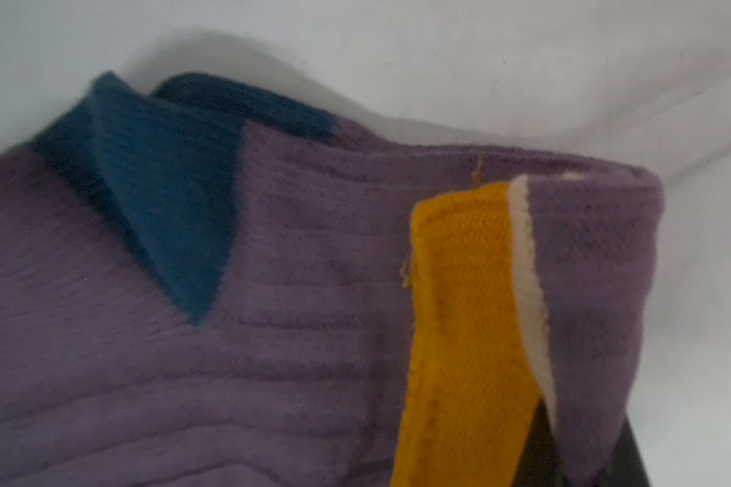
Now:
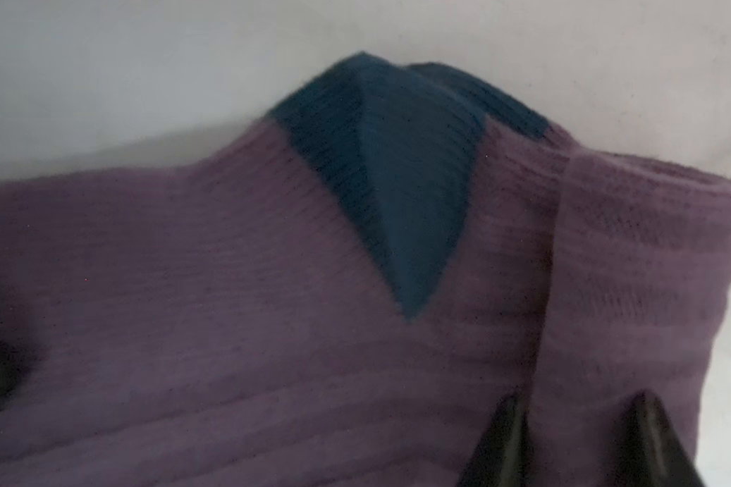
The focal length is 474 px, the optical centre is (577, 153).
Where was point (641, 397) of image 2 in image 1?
moved
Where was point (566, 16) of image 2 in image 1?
out of view
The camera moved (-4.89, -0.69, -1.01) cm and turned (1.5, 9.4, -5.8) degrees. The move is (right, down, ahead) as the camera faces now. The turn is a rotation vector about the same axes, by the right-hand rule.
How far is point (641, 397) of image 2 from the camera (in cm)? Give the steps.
In image 1: it moved, so can't triangulate
Depth by eye ~ 8.7 cm
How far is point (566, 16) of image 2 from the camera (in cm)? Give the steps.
In image 1: out of view, so can't triangulate
Depth by eye ~ 11.5 cm
